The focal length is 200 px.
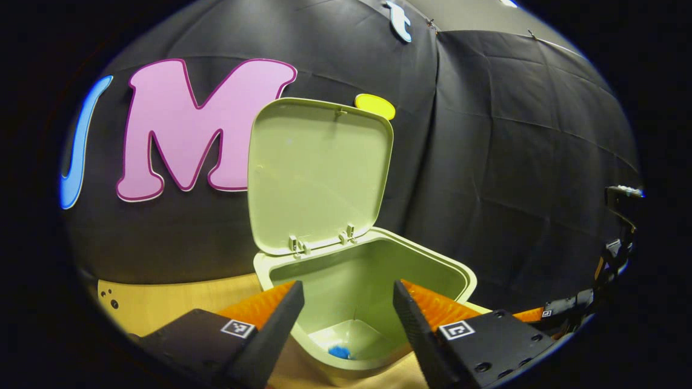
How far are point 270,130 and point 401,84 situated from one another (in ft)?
1.34

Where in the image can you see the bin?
(444, 265)

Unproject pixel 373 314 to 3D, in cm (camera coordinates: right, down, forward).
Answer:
(6.1, 30.2, 35.2)

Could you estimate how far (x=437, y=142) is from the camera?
20.43 inches

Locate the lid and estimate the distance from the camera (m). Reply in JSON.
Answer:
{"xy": [317, 174], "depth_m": 0.212}

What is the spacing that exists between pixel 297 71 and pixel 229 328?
0.45 meters

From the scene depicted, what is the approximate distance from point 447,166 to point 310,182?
0.46 meters

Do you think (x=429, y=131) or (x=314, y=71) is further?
(x=429, y=131)

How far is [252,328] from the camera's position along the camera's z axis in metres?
0.06

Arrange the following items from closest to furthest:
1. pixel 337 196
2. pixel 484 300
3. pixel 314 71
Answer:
1. pixel 337 196
2. pixel 314 71
3. pixel 484 300

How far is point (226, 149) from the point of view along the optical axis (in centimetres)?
30.3

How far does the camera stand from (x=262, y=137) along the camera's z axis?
0.16m

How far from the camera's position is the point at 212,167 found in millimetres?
301

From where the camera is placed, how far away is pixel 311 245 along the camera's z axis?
0.758 ft

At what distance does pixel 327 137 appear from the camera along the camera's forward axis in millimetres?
203

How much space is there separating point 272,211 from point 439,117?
549 millimetres

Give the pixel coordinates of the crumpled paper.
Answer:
(340, 351)

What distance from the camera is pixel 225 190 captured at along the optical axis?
1.085 feet

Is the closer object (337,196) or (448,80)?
(337,196)

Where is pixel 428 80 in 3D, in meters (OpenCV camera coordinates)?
(0.240, -0.382, 0.442)
